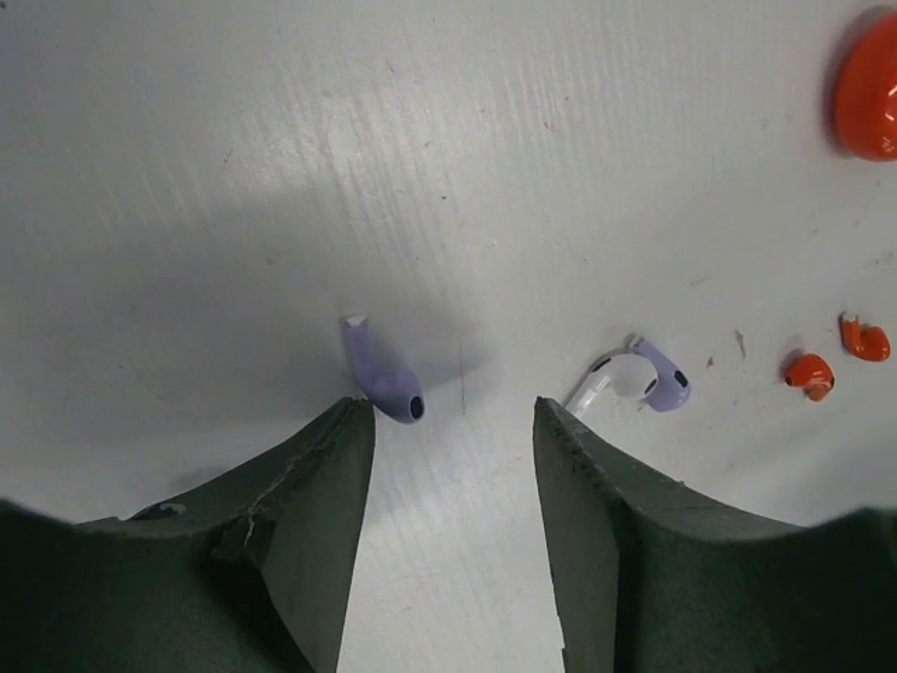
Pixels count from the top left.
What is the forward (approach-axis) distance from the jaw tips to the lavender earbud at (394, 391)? Something like 0.2 inches.
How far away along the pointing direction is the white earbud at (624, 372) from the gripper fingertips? Close to 1.1 inches.
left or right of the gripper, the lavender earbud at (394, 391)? That's left.
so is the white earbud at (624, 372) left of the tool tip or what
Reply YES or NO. NO
